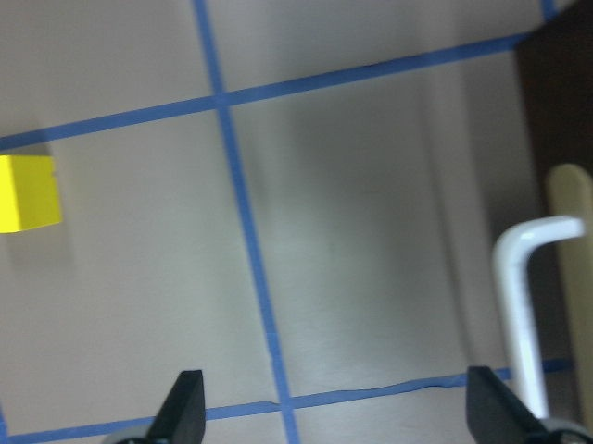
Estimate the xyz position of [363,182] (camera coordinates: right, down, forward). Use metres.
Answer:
(0.046, -0.030, 0.332)

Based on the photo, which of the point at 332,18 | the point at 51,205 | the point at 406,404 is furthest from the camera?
the point at 406,404

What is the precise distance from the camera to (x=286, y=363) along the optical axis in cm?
35.9

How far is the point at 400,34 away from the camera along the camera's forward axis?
1.025ft

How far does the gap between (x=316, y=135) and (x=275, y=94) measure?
4.3 cm

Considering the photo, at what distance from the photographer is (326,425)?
1.204 ft

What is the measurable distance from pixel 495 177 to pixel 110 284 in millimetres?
315

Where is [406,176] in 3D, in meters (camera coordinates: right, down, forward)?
(0.078, -0.035, 0.330)

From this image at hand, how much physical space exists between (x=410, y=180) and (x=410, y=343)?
13.2 cm

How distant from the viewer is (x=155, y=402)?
0.370m

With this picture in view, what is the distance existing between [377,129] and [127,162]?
0.194 m

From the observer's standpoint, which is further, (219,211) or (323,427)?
(323,427)

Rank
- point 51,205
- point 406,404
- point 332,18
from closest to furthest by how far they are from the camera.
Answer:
point 332,18
point 51,205
point 406,404

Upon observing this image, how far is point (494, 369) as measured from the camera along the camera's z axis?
1.160 feet

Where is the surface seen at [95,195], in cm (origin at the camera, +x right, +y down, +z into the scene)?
(-16.5, -2.1, 34.2)

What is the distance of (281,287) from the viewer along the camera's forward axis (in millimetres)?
348

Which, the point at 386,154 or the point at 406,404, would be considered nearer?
the point at 386,154

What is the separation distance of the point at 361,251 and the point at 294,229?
0.183 feet

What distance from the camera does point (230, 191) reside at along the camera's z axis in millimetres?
337

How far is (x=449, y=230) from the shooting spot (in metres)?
0.336

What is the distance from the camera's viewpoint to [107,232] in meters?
0.347

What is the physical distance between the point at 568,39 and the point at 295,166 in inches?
7.52

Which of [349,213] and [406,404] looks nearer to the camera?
[349,213]
